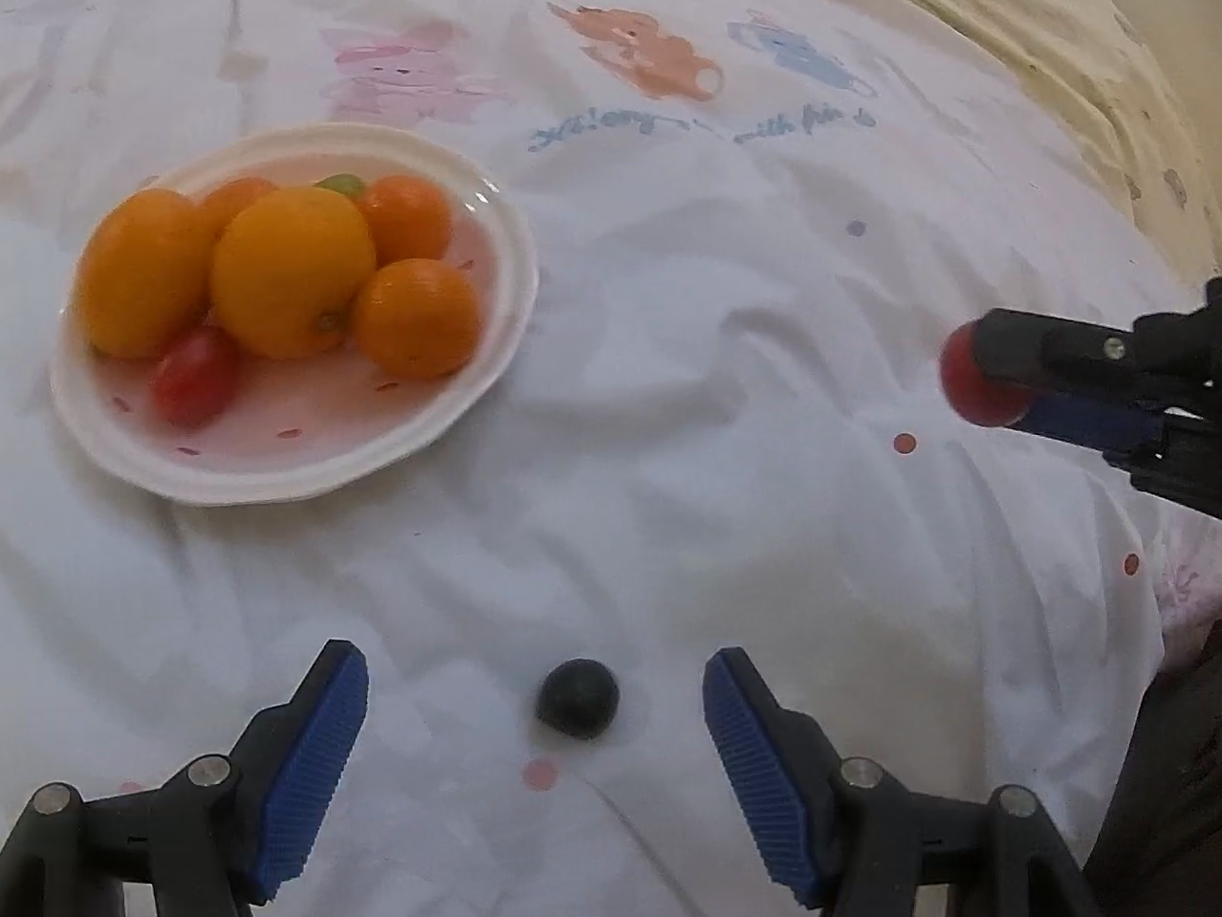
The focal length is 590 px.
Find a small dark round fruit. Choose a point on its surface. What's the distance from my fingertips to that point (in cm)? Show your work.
Where the fingertips would meet: at (532, 656), depth ≈ 13.1 cm
Small dark round fruit: at (579, 693), depth ≈ 16.4 cm
Forward = object depth − fingertip depth = 16.4 − 13.1 = 3.3 cm
Right of the fingertips ≈ 1.4 cm
Down from the fingertips ≈ 2.0 cm
Straight-line distance = √(forward² + right² + down²) = √(3.3² + 1.4² + 2.0²) = 4.1 cm
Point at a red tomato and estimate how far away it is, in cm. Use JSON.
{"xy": [192, 382], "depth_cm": 17.5}
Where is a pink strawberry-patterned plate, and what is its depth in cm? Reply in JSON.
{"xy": [303, 425], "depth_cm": 19.7}
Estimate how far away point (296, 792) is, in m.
0.078
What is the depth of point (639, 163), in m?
0.253
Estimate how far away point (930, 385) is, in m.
0.237
